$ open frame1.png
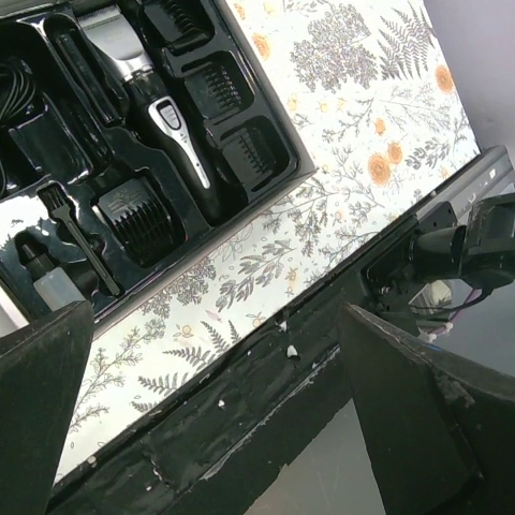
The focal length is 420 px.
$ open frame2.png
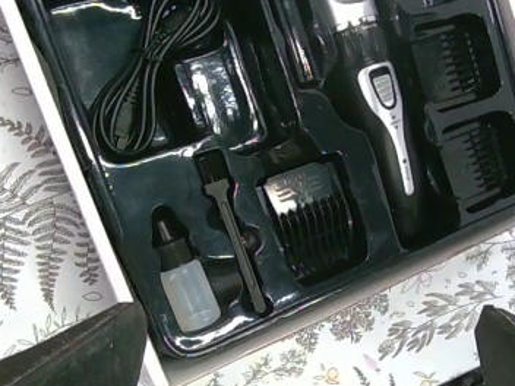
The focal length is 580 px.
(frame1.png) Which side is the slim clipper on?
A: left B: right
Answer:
A: left
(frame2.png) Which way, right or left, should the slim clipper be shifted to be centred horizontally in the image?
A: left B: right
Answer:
A: left
